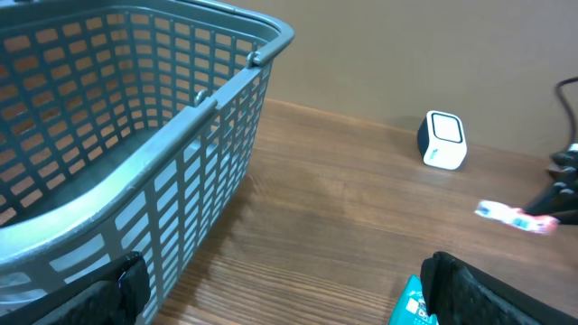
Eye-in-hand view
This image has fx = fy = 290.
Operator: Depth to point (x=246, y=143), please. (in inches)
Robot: 16.3in.
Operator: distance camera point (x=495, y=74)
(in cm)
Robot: 69.0cm.
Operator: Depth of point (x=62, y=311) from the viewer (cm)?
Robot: 6.2cm.
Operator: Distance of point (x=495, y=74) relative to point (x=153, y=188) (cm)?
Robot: 79.4cm.
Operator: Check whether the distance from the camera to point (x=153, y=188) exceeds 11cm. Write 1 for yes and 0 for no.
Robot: 1
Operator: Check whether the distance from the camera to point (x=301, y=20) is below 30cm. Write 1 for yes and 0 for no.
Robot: 0
